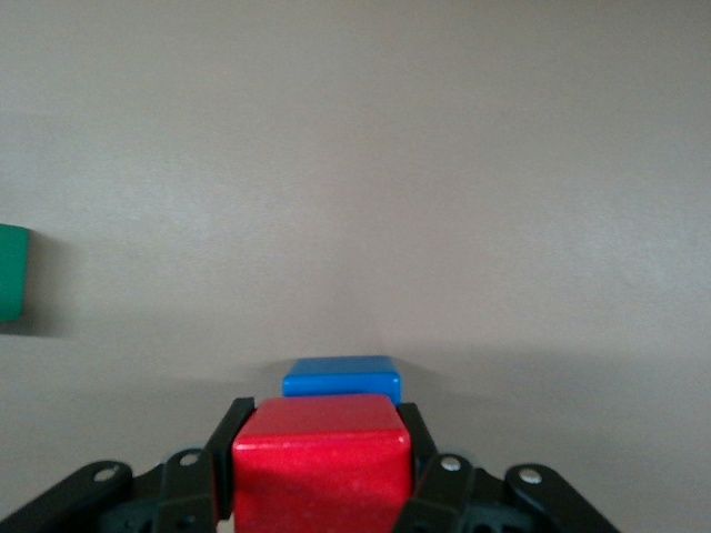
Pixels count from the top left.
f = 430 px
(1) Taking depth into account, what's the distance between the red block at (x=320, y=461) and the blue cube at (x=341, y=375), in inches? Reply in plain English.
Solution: Straight-line distance, the red block at (x=320, y=461) to the blue cube at (x=341, y=375): 2.4 inches.
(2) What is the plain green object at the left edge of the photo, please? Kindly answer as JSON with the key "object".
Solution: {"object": "block"}
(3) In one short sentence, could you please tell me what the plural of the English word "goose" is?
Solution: The plural of "goose" is "geese".
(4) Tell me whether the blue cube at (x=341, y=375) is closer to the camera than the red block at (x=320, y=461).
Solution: No.
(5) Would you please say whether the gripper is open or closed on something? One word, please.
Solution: Closed
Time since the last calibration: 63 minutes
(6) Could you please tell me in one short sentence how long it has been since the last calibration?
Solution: It has been 63 minutes since the last calibration.
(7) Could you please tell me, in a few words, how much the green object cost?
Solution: Can't tell from the photo.
